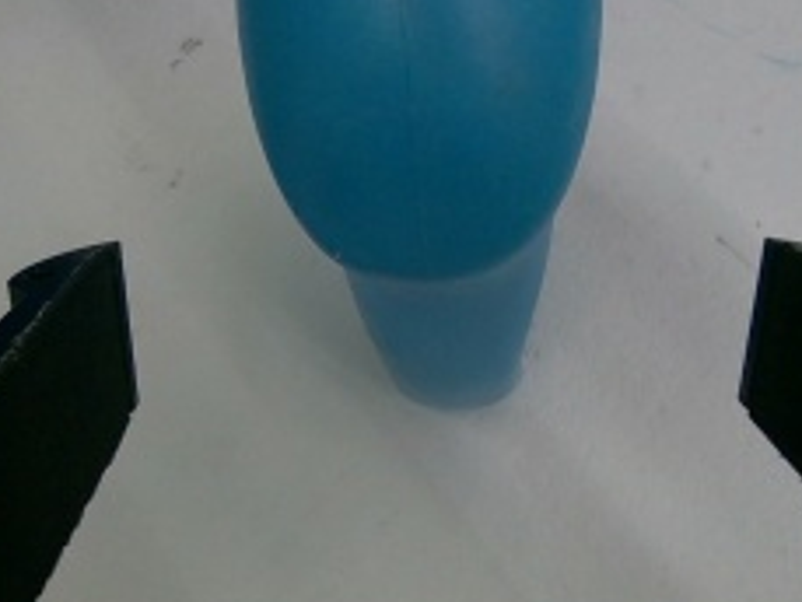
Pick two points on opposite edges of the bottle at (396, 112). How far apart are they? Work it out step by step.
Actual span ≈ 4.9 cm
Opposite edges: (253, 112), (590, 112)
Span in the image = 590 − 253 = 337 px
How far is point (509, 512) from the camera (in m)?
0.23
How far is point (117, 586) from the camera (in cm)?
23.8
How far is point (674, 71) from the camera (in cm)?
27.1
